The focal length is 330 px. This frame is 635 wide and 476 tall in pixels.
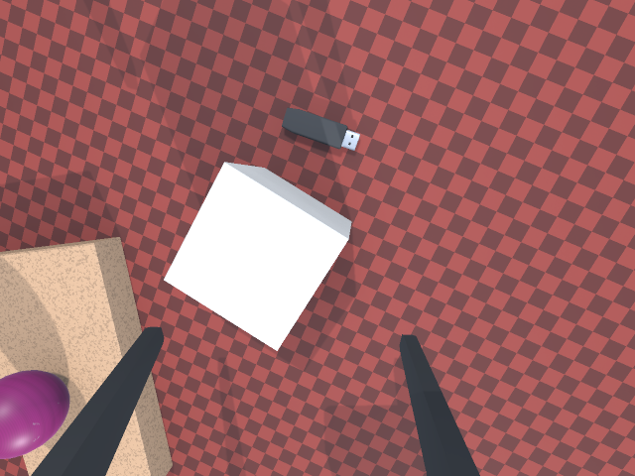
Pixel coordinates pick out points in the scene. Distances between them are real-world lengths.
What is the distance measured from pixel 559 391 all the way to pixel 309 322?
136 mm

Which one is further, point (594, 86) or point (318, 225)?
point (594, 86)

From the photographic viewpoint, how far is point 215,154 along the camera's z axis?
174 mm

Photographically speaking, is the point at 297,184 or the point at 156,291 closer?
the point at 297,184

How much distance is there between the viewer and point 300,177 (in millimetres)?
170

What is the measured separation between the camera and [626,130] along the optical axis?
149 millimetres

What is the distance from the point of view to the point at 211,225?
4.89 inches

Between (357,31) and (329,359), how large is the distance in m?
0.170

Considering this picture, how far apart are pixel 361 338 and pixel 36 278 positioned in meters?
0.178

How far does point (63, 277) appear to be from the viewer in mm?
174

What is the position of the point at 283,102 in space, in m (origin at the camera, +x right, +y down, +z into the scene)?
(-0.017, -0.068, 0.165)

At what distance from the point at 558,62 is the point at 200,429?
0.898ft

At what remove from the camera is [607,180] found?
0.503 feet

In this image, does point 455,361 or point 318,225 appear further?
point 455,361

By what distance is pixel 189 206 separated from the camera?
0.592ft

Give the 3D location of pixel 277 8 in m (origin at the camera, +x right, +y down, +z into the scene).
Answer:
(-0.019, -0.110, 0.158)

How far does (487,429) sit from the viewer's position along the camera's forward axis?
181 millimetres

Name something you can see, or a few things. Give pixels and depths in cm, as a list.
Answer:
- ball (30, 411): 15.6 cm
- box (78, 338): 17.9 cm
- cube (258, 251): 12.4 cm
- plug (319, 129): 15.9 cm
